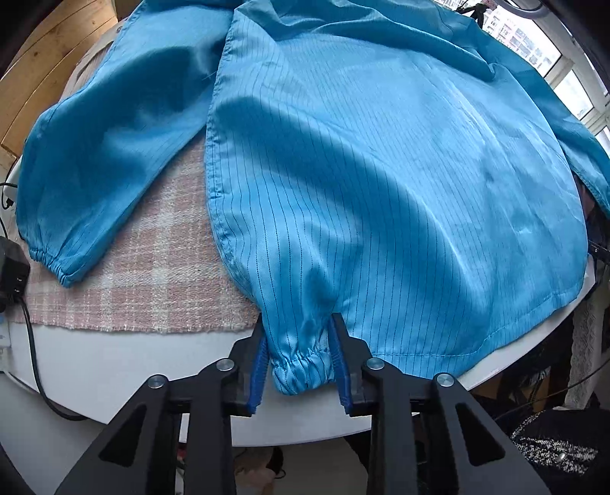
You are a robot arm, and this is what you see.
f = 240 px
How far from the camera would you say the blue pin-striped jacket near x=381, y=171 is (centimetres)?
~11.9 centimeters
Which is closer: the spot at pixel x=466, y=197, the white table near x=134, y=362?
the white table near x=134, y=362
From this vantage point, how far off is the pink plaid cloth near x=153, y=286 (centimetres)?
~12.0 centimeters
